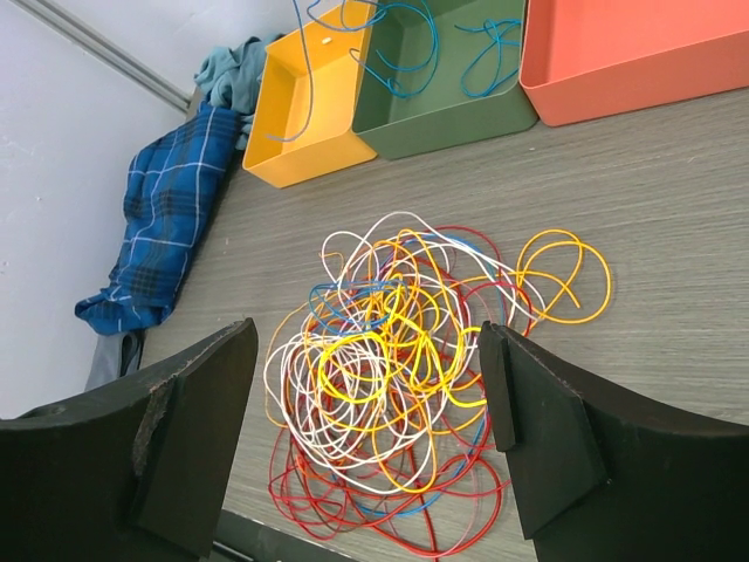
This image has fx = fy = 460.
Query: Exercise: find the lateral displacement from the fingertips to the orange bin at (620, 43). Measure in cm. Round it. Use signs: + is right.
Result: 21
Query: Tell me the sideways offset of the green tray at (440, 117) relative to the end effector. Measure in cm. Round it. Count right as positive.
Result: 6
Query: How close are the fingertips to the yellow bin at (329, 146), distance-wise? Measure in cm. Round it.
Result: 40
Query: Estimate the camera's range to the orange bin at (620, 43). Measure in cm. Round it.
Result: 39
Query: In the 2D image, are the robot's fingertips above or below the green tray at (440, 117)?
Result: below
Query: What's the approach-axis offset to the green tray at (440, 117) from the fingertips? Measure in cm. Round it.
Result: 30
